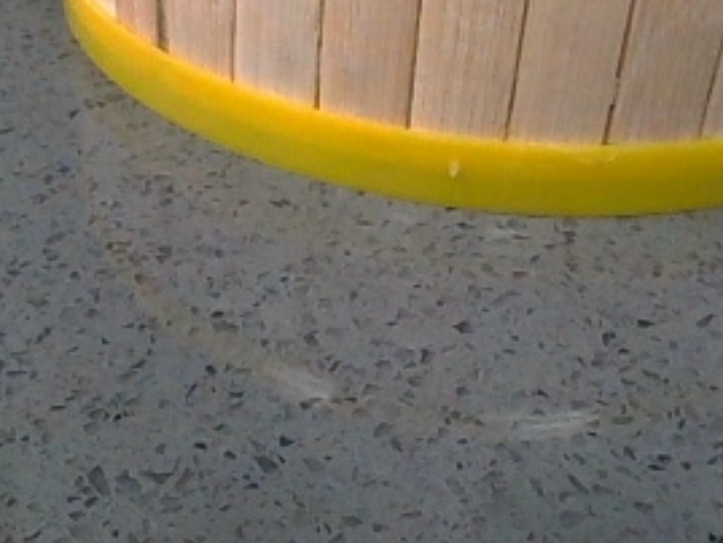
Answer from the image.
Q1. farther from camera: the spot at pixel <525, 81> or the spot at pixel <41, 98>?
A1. the spot at pixel <41, 98>

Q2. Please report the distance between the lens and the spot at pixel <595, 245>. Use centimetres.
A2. 19.4 centimeters

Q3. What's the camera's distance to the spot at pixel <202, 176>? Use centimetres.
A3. 20.4 centimeters

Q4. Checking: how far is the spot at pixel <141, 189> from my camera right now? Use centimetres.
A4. 19.9 centimeters

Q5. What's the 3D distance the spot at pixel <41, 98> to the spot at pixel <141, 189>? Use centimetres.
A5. 4.1 centimeters

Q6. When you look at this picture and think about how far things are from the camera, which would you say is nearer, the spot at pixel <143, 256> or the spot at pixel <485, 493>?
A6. the spot at pixel <485, 493>

